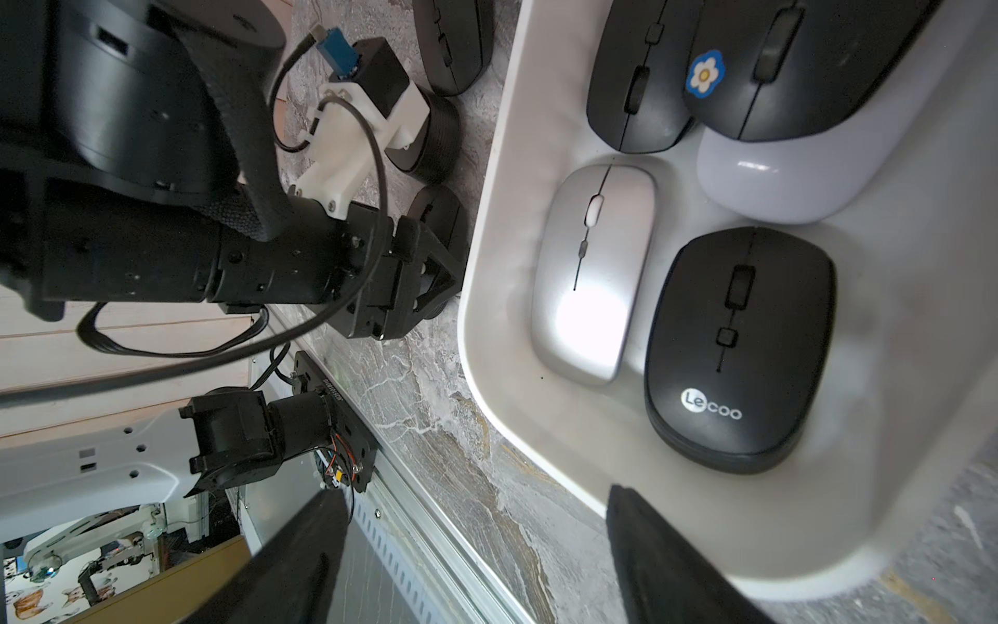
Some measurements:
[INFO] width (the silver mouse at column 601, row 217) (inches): 2.2
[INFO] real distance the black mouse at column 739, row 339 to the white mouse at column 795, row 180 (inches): 2.3
